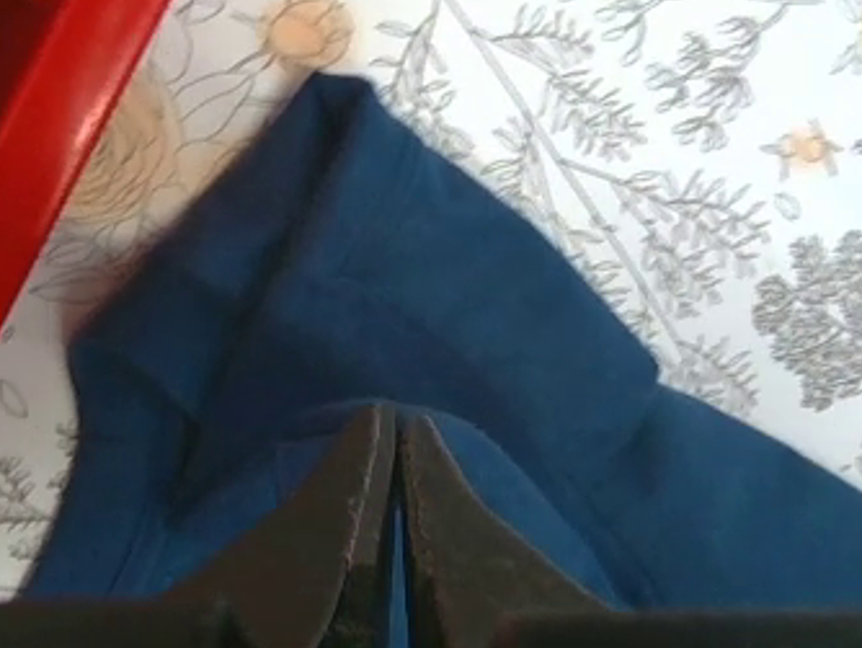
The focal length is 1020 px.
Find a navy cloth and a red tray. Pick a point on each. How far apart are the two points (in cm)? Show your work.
Navy cloth: at (344, 274), depth: about 22.8 cm
Red tray: at (107, 11), depth: about 15.0 cm
Offset across the image: about 4.8 cm
Depth offset = 22.8 - 15.0 = 7.8 cm
Total distance = sqrt(offset across the image^2 + depth offset^2) = sqrt(4.8^2 + 7.8^2) = 9.2 cm
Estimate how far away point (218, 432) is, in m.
0.229
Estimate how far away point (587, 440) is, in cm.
24.6
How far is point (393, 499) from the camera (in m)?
0.111
